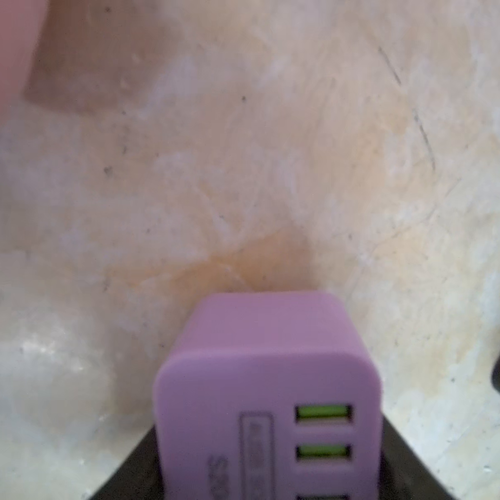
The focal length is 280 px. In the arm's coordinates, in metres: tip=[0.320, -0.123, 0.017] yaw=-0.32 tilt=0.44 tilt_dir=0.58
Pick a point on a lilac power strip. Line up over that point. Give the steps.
Lilac power strip: pixel (268, 384)
Spot straight below the gripper: (269, 406)
Error right in the picture ≈ -0.009 m
Error up in the picture ≈ 0.028 m
Picture right, in the arm's axes = (cos(yaw), sin(yaw)) = (cos(-0.32), sin(-0.32)) = (0.949, -0.315)
Picture up, in the arm's axes = (-sin(yaw), cos(yaw)) = (0.315, 0.949)
Move = error right × picture right + error up × picture up = -0.009 × (0.949, -0.315) + 0.028 × (0.315, 0.949) = (0.000, 0.029) m
Goal = tip + move = (0.320, -0.123) + (0.000, 0.029) = (0.320, -0.094) m
Distance to move = √(0.000² + 0.029²) = 0.029 m
Lined up already (within 0.02 m)? 0.029 ≥ 0.02, so no
